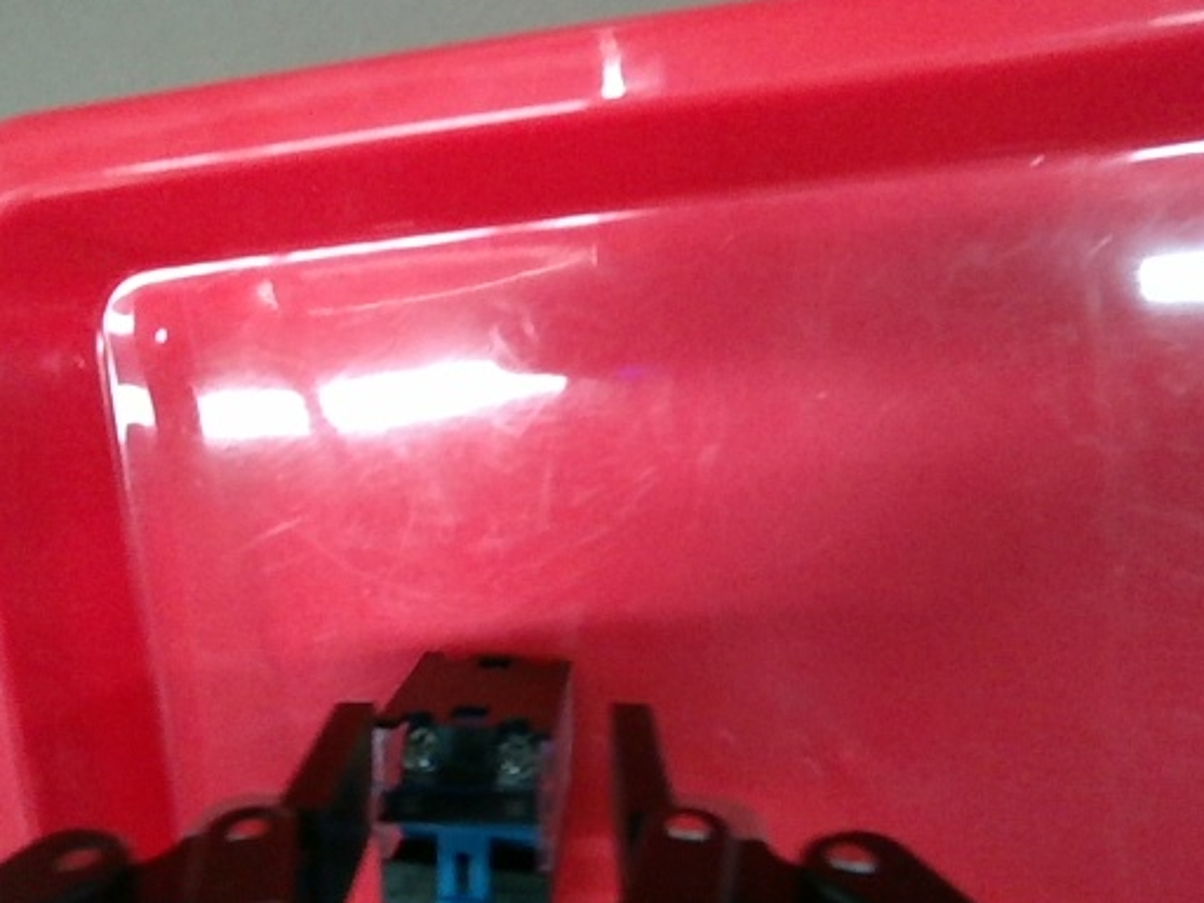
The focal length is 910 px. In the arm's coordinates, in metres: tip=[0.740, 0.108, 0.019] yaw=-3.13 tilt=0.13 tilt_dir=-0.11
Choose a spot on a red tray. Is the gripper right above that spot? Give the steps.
Red tray: pixel (800, 363)
Spot straight below the gripper: (491, 789)
Offset right in the picture ≈ 0.056 m
Offset up in the picture ≈ 0.076 m
Picture right, in the arm's axes = (cos(yaw), sin(yaw)) = (cos(-3.13), sin(-3.13)) = (-1.000, -0.012)
Picture up, in the arm's axes = (-sin(yaw), cos(yaw)) = (0.012, -1.000)
Move = offset right × picture right + offset up × picture up = 0.056 × (-1.000, -0.012) + 0.076 × (0.012, -1.000) = (-0.055, -0.077) m
Target = tip + move = (0.740, 0.108) + (-0.055, -0.077) = (0.685, 0.031) m
Distance to move = √((-0.055)² + (-0.077)²) = 0.095 m
Lined up (within 0.02 m)? 0.095 ≥ 0.02, so no
